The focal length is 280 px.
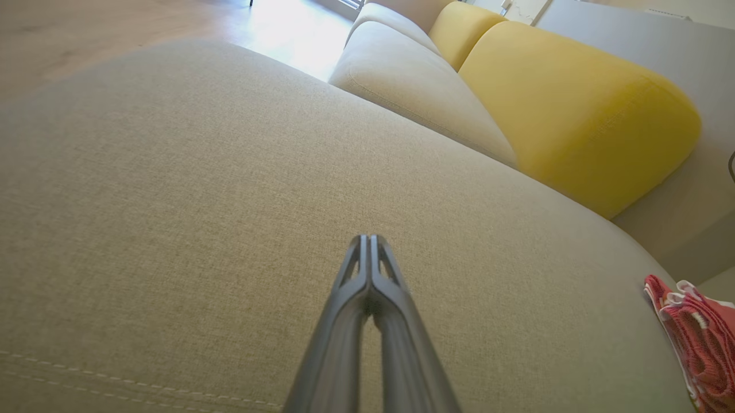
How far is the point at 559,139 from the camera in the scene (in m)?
0.754

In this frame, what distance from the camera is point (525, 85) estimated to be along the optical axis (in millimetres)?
979

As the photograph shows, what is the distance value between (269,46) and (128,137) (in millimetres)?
1726

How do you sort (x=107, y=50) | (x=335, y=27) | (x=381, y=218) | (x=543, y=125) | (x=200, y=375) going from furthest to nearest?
(x=335, y=27)
(x=107, y=50)
(x=543, y=125)
(x=381, y=218)
(x=200, y=375)

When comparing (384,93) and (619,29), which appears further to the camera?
(619,29)

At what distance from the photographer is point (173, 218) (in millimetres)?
179

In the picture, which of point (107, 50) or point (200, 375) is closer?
point (200, 375)

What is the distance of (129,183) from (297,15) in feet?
9.393

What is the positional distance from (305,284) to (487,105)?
123.4 centimetres

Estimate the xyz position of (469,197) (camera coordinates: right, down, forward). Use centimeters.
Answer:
(12.9, -2.8, 35.6)

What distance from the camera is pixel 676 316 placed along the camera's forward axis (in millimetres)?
356

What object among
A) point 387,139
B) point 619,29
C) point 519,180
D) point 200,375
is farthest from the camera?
point 619,29

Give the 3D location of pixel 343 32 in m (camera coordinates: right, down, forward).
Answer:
(-0.235, -1.810, 2.688)

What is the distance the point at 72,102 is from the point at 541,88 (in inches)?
43.64

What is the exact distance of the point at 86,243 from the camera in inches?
5.96

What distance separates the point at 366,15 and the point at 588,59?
1389 millimetres

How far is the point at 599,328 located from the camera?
297 mm

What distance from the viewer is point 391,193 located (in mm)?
290

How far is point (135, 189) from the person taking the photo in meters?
0.181

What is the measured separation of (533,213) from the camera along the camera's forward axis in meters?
0.409

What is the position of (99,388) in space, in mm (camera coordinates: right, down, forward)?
(-130, 82, 127)

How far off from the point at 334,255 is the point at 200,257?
89mm

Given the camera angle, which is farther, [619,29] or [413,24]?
[413,24]
